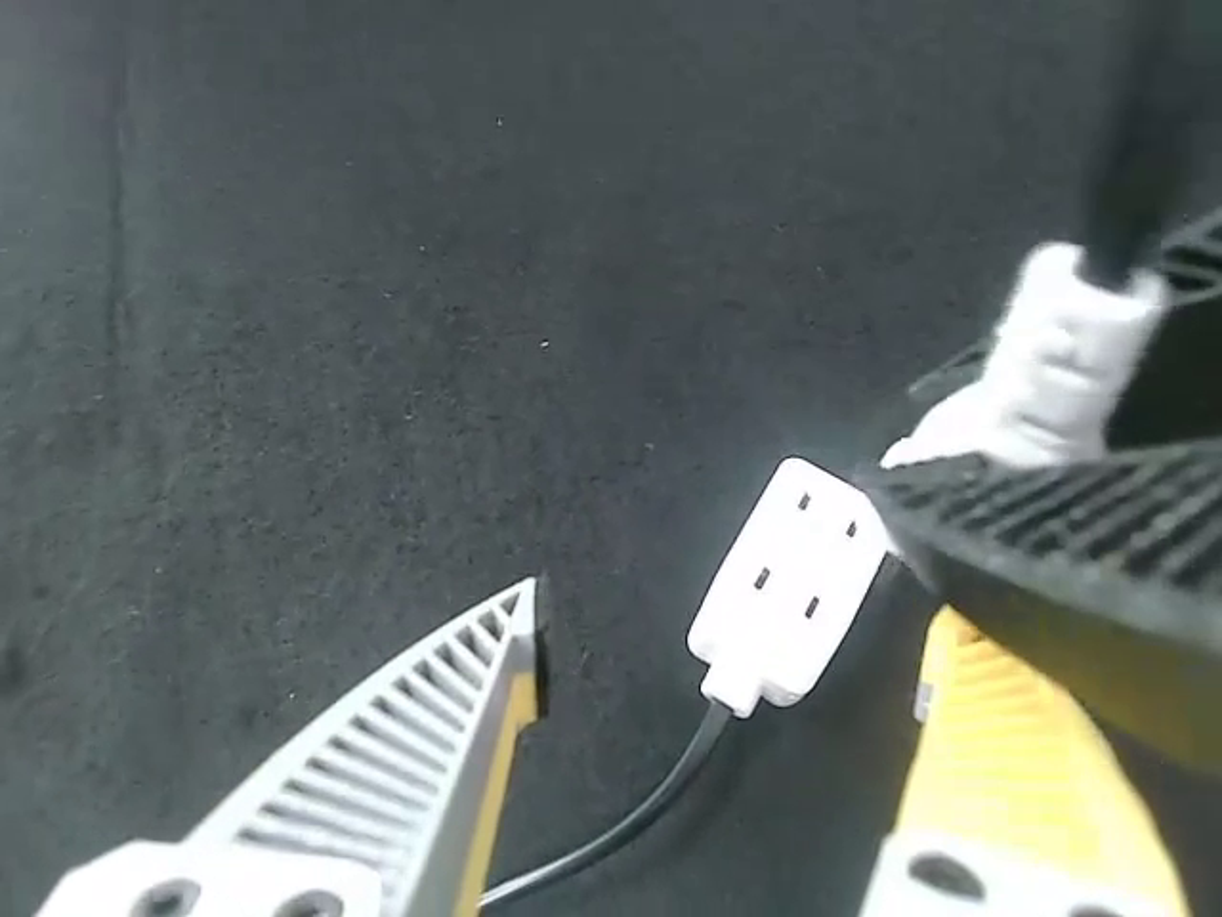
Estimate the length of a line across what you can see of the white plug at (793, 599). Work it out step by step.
True size ≈ 2.9 cm
Edge pixels: (725, 560), (846, 630)
Size in pixels = sqrt((846 - 725)^2 + (630 - 560)^2) = 140 px
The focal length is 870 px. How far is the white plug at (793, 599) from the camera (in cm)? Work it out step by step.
Distance = focal length * true size / size in pixels = 870 * 2.9 / 140 = 18.0 cm
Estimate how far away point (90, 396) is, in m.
0.247
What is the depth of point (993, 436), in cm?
10.3
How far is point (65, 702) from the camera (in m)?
0.207
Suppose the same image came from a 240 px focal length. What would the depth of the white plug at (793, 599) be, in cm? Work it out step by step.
Distance = focal length * true size / size in pixels = 240 * 2.9 / 140 = 5.0 cm
